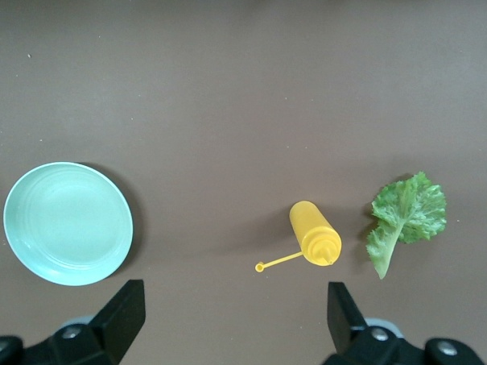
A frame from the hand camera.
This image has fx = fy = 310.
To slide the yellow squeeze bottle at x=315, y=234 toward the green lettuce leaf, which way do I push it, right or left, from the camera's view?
right
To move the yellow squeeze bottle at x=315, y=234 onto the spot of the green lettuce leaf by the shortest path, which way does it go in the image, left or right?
right
